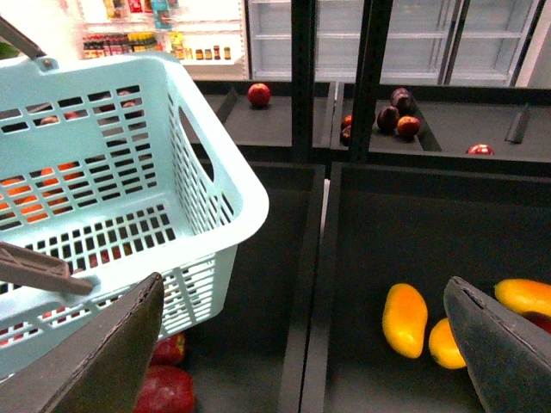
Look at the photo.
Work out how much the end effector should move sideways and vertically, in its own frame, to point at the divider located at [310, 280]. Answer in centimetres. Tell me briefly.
Move the gripper 4.2cm to the right and 27.3cm down.
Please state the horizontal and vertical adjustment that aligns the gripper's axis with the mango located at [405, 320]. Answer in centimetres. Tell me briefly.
The gripper should go 17.4cm to the right and 30.4cm down.
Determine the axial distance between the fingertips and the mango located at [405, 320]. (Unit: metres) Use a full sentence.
For the fingertips to be even with the mango located at [405, 320], the arm must advance 0.262m.
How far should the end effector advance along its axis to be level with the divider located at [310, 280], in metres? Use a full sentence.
Along the tool axis, the divider located at [310, 280] sits beyond the tool tip by 0.309m.
